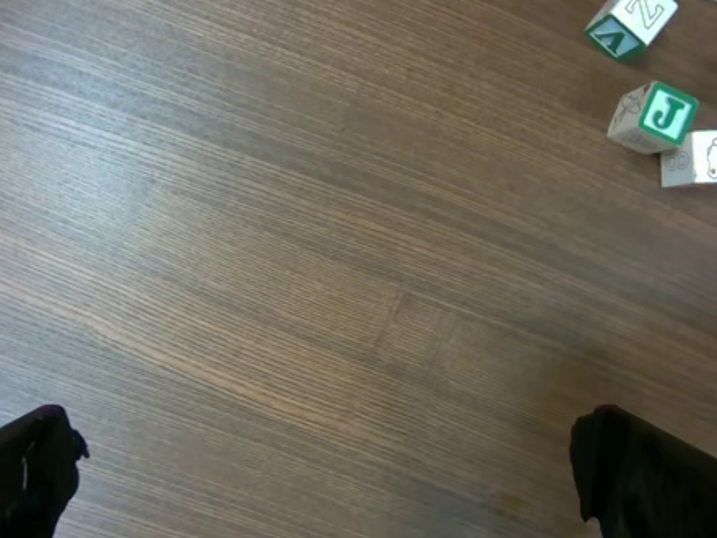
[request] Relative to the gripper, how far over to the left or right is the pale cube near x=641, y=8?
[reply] Right: 18.0 centimeters
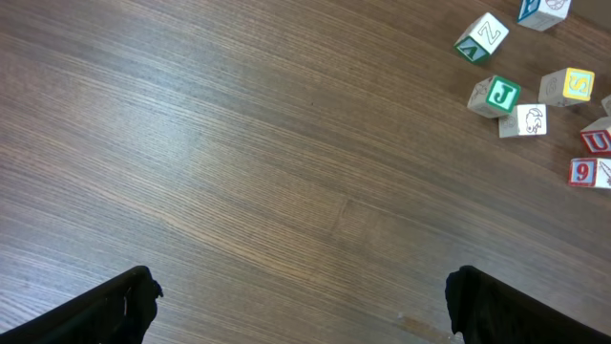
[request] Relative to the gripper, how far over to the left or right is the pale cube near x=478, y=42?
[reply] Right: 17.1 centimeters
